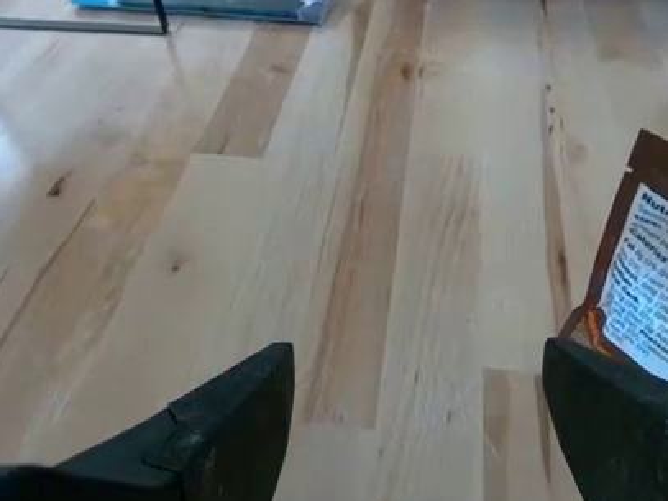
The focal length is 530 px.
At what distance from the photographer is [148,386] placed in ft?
0.766

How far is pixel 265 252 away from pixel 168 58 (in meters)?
0.213

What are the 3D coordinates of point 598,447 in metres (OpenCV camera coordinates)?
(0.042, 0.031, 0.080)

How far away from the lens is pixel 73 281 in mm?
274

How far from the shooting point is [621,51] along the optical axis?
389 mm

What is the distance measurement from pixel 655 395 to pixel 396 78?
13.31 inches

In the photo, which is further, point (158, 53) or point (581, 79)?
point (158, 53)

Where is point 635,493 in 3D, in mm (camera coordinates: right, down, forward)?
(42, 34, 70)

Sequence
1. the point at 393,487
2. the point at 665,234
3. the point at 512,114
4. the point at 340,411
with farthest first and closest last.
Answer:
the point at 512,114 > the point at 340,411 > the point at 393,487 > the point at 665,234

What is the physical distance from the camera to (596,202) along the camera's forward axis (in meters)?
0.291

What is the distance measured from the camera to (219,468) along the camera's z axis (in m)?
0.070

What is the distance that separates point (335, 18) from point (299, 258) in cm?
25.2

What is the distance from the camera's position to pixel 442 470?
0.663ft

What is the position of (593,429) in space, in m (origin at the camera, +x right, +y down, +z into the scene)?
(0.042, 0.029, 0.082)

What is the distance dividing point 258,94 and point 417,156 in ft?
0.409

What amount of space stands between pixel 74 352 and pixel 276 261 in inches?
4.00

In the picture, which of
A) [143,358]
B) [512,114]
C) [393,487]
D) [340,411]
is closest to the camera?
[393,487]

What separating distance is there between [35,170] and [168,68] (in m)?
0.123

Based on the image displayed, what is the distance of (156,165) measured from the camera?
1.081ft

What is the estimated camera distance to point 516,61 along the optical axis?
0.387 meters

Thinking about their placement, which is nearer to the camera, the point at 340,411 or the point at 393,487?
the point at 393,487

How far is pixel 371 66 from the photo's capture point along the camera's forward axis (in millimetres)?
390
